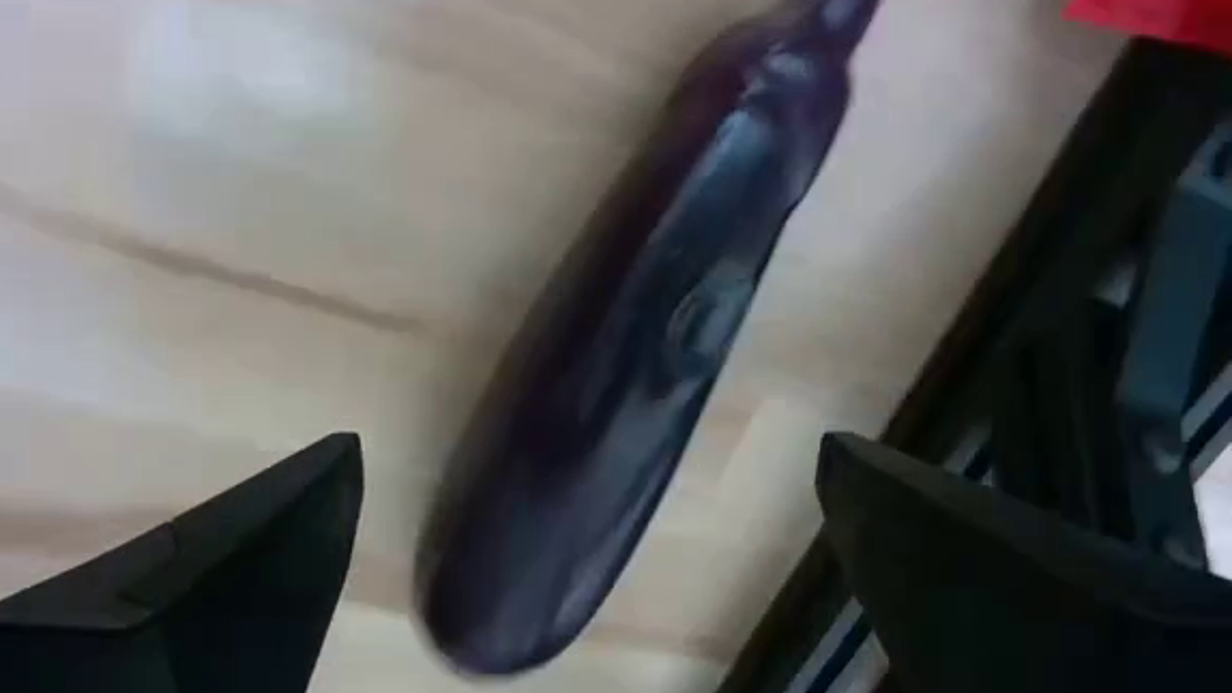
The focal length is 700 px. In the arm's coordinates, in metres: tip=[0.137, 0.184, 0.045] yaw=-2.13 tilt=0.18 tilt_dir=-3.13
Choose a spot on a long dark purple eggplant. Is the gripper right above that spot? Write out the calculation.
Long dark purple eggplant: at (580, 430)
Spot straight below the gripper: (583, 382)
Gap right in the picture ~ -0.001 m
Gap up in the picture ~ -0.010 m
Picture right, in the arm's axes = (cos(yaw), sin(yaw)) = (cos(-2.13), sin(-2.13)) = (-0.531, -0.848)
Picture up, in the arm's axes = (-sin(yaw), cos(yaw)) = (0.848, -0.531)
Move = gap right * picture right + gap up * picture up = -0.001 * (-0.531, -0.848) + (-0.010) * (0.848, -0.531) = (-0.008, 0.006) m
Goal = tip + move = (0.137, 0.184) + (-0.008, 0.006) = (0.129, 0.190) m
Length of the move = sqrt((-0.008)**2 + 0.006**2) = 0.010 m
Lined up (within 0.02 m)? 0.010 < 0.02, so yes
